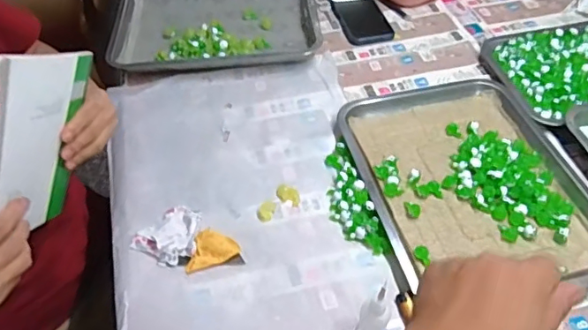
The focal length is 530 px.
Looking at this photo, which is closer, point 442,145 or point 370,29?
point 442,145

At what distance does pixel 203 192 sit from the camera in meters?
0.692

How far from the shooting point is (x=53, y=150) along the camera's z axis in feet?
1.899

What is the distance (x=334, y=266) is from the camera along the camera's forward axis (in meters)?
0.615

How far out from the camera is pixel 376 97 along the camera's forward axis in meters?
0.809

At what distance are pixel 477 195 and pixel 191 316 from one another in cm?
37.4

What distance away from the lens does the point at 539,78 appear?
0.795 m

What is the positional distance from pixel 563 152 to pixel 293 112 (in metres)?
0.382

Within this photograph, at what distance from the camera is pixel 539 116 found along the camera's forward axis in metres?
0.755

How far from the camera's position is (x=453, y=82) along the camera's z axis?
2.710 ft

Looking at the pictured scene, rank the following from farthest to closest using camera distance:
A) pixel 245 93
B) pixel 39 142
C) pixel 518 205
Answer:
pixel 245 93 > pixel 518 205 > pixel 39 142

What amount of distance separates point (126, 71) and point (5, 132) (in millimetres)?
413

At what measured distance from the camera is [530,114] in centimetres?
75.8

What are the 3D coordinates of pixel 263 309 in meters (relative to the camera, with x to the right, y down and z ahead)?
(-0.034, 0.159, 0.582)

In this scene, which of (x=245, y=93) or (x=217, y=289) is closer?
(x=217, y=289)

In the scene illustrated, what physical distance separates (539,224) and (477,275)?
12.86 inches

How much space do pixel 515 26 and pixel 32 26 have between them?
0.762 meters

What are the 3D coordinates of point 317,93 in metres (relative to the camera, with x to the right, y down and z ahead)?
(0.037, -0.112, 0.830)

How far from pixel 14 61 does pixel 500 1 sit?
0.844 m

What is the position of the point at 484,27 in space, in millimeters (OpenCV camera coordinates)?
(334, -241, 926)

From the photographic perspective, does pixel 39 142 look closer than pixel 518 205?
Yes

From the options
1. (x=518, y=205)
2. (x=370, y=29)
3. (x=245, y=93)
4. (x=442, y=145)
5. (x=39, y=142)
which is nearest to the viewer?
(x=39, y=142)

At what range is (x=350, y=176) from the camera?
688 millimetres
